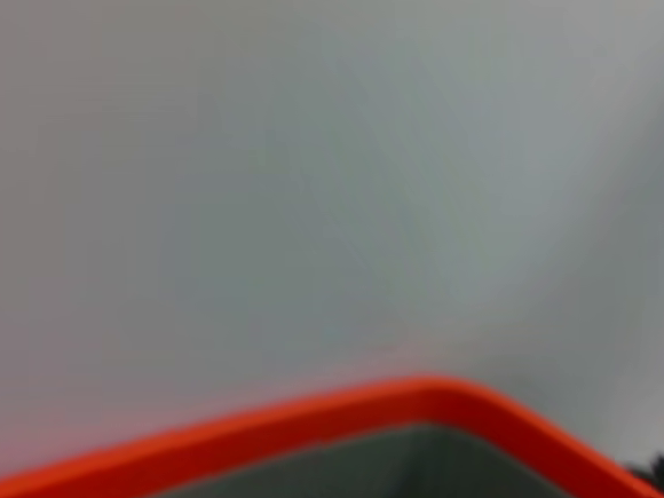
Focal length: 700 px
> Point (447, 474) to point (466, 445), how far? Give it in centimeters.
Around 2.1 centimetres.
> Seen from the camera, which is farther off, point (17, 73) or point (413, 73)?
The farther one is point (413, 73).
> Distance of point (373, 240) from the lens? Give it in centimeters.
Approximately 31.8 centimetres.
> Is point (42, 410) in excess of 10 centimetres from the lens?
yes
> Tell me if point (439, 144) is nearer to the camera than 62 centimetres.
yes
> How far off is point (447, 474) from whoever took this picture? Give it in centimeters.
The camera is 37.8 centimetres from point (447, 474).
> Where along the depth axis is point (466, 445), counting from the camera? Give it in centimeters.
It's roughly 37.3 centimetres from the lens.
